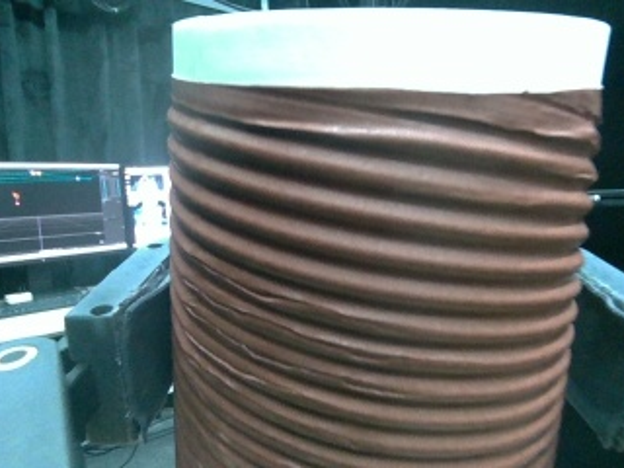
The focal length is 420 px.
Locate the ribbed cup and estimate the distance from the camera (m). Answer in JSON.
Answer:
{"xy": [377, 293], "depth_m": 0.051}

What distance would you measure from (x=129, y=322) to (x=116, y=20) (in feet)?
7.238

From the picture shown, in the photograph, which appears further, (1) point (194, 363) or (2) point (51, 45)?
(2) point (51, 45)

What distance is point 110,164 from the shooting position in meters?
1.689

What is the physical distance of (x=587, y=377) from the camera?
0.251ft

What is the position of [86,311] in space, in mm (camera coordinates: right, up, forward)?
(-36, -12, 67)

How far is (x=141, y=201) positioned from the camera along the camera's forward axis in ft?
5.767

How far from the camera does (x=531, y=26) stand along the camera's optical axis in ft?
0.155

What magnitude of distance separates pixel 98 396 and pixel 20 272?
184.9 centimetres

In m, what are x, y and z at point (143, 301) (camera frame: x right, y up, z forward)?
(-0.029, -0.012, 0.073)

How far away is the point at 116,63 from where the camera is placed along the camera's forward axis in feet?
6.157

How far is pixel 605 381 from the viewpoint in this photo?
0.073 m

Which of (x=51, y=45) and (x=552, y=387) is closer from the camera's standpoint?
(x=552, y=387)

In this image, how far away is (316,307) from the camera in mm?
52

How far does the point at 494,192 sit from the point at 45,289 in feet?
6.214

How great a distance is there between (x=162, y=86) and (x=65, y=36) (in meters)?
0.426

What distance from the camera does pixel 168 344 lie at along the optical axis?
0.267 ft

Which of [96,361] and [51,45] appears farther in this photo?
[51,45]
